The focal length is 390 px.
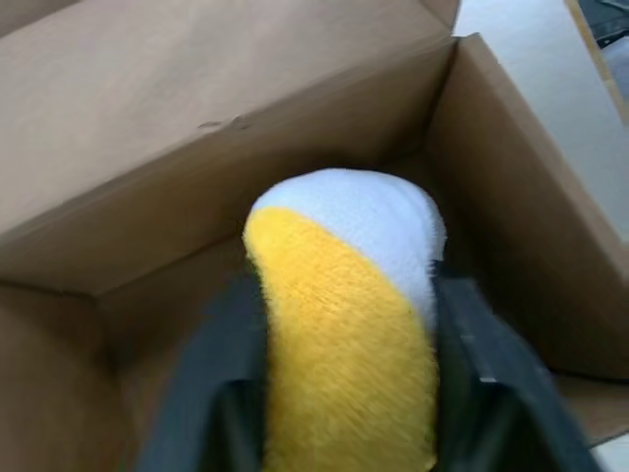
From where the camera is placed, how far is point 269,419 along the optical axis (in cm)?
6.4

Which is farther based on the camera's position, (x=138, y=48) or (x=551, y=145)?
(x=138, y=48)

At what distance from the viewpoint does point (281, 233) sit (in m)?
0.076

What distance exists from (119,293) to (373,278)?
10.5 centimetres

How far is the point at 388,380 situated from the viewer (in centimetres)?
6.4

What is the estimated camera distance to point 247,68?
8.9 centimetres

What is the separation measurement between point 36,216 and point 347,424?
7.9 cm

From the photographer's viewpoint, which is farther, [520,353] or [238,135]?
[238,135]

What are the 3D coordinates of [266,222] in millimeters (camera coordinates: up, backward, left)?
(3, -81, 10)

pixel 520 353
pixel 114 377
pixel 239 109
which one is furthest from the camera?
pixel 114 377

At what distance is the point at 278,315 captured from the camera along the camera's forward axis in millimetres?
68

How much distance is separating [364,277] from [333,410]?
0.023 metres

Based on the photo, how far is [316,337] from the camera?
0.066 meters

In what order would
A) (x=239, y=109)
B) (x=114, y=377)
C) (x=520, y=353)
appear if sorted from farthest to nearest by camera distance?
(x=114, y=377) > (x=239, y=109) > (x=520, y=353)

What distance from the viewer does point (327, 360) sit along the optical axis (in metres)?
0.065

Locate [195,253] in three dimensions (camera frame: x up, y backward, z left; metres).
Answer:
(-0.005, -0.132, 0.041)

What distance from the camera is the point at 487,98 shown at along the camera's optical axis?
0.268ft

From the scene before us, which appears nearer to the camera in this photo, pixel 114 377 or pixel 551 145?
pixel 551 145

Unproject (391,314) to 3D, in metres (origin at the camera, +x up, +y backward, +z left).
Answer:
(-0.013, -0.067, -0.013)

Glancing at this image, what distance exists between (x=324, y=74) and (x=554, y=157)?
50mm

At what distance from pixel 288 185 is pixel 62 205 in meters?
0.051

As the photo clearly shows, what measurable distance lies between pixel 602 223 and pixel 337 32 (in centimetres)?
6.6

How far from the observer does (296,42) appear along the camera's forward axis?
0.089 meters
